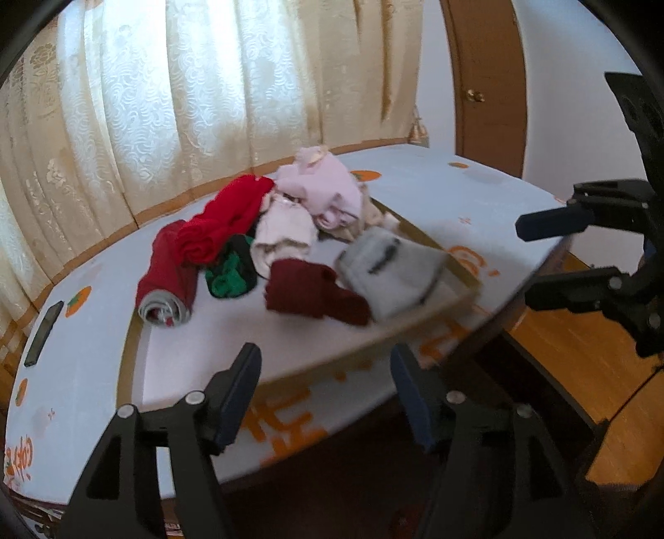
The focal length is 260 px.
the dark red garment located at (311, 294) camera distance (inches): 7.5
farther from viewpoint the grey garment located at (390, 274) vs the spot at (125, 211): spot at (125, 211)
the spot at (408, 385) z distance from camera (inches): 3.4
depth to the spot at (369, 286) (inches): 8.0
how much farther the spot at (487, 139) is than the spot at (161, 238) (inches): 25.4
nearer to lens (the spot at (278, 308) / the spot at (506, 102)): spot at (278, 308)
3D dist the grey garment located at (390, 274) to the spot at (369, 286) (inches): 0.8
